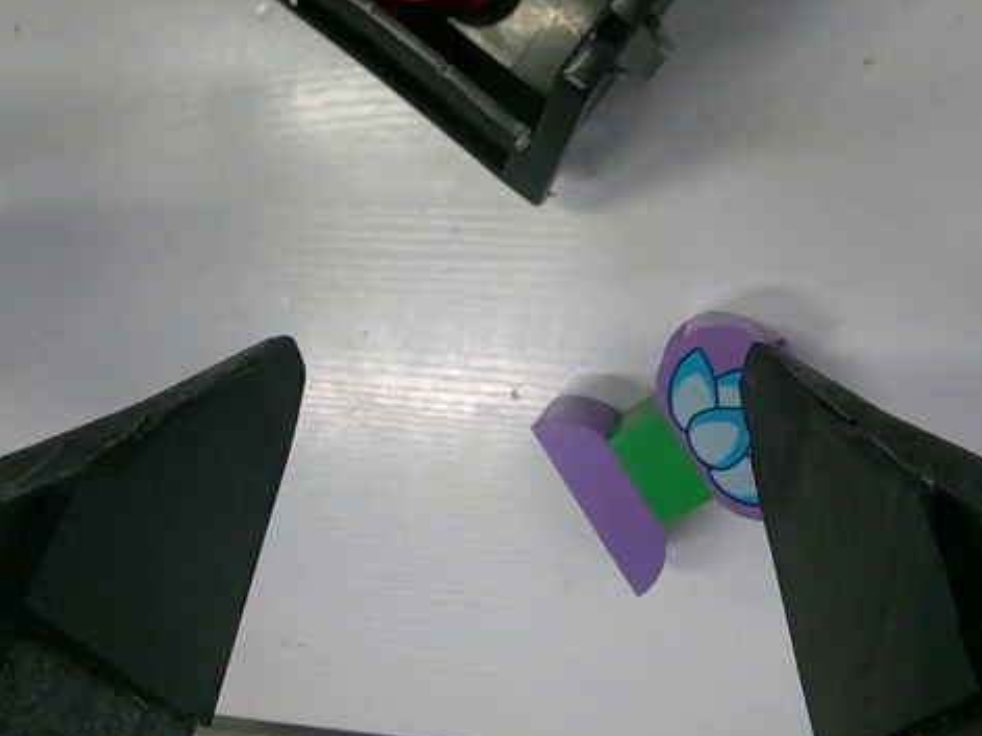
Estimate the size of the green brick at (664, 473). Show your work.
Real size ≈ 3.6 cm
Edges: (627, 415), (690, 513)
Apparent size = √((690 - 627)² + (513 - 415)²) = 117 px
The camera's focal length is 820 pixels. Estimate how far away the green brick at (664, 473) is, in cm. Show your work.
Distance from the camera = focal length · real size / apparent size = 820 · 3.6 / 117 = 25.2 cm
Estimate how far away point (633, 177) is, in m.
0.277
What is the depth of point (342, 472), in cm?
30.9
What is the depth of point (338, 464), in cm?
30.9
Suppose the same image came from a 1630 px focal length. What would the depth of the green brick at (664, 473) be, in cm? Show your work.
Distance from the camera = focal length · real size / apparent size = 1630 · 3.6 / 117 = 50.2 cm
